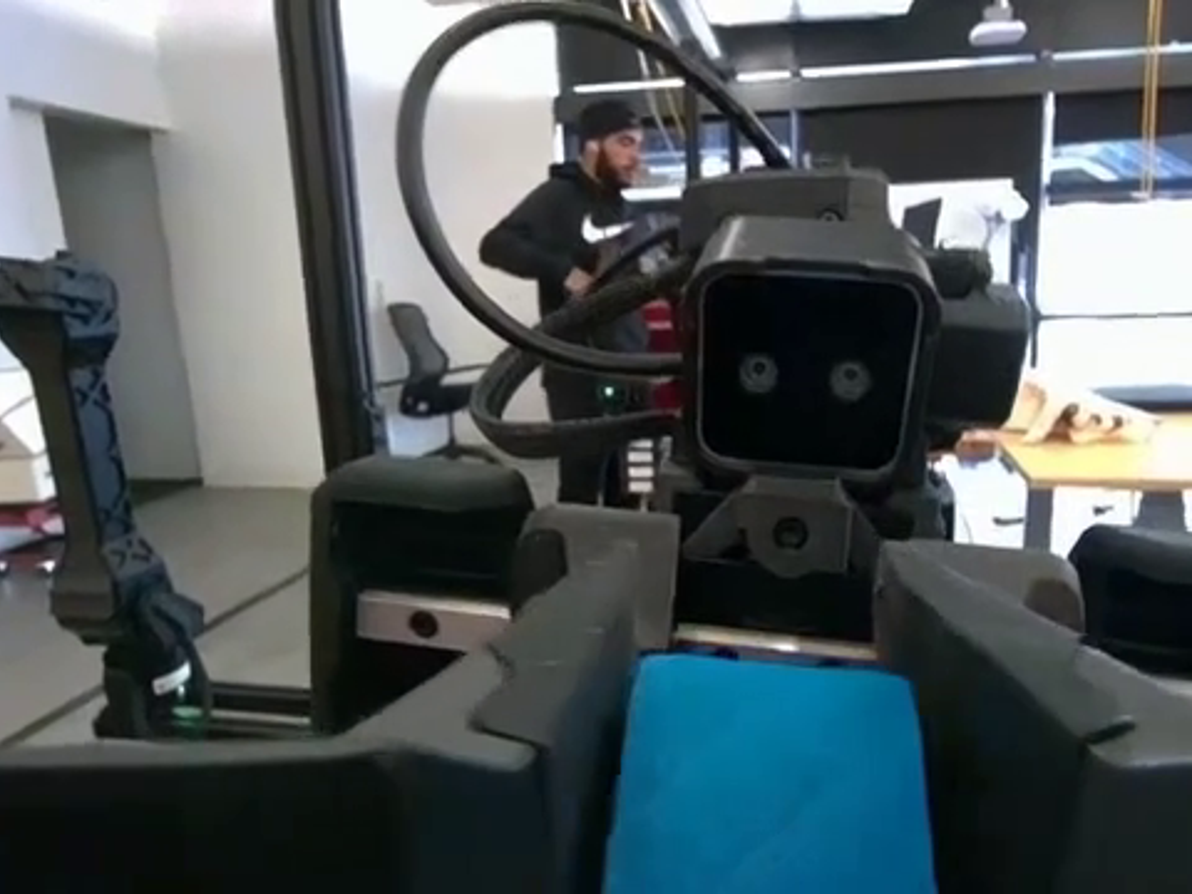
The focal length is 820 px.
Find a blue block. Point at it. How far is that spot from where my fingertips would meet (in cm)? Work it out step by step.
Where the fingertips would meet: at (773, 578), depth: about 10.9 cm
Blue block: at (768, 781), depth: about 7.9 cm
Forward = object depth - fingertip depth = 7.9 - 10.9 = -3.0 cm
Right of the fingertips: about -0.3 cm
Down from the fingertips: about 1.5 cm
Total distance = sqrt(forward^2 + right^2 + down^2) = sqrt((-3.0)^2 + (-0.3)^2 + 1.5^2) = 3.4 cm
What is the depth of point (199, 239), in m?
4.243
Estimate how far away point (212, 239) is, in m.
4.230
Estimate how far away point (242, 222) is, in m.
4.196
